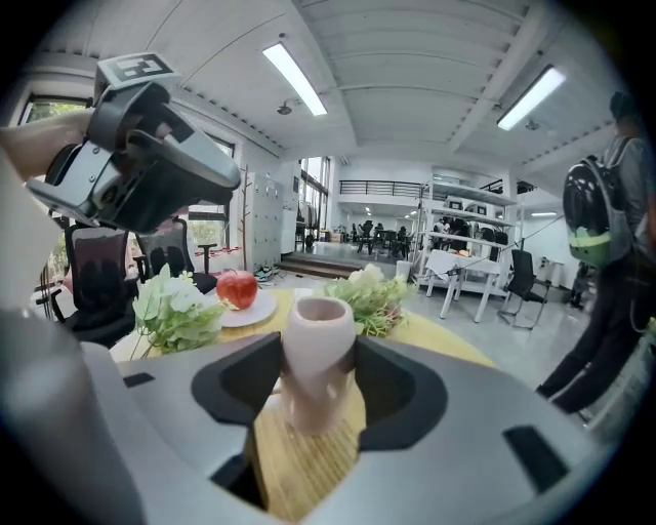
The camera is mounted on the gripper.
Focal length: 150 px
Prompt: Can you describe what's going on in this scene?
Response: A gripper holds a pale vase-like object over a yellow wooden table with leafy greenery and a plate of fruit, while a second gripper device is held up at the left. Behind it is a bright, white-walled workspace with office chairs, shelves and ceiling lights. A person wearing a backpack stands on the right.

Prompt: Let me know the depth of pixel (x=237, y=127). Report lengths in m. A rough figure will do.
Response: Roughly 2.0m.

Prompt: Estimate the camera's range to pixel (x=363, y=152). Report lengths in m. A rough figure will do.
Response: Roughly 2.8m.

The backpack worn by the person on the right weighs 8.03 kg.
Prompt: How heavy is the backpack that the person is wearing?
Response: 8.03 kg

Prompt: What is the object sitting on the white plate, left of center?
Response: A red apple

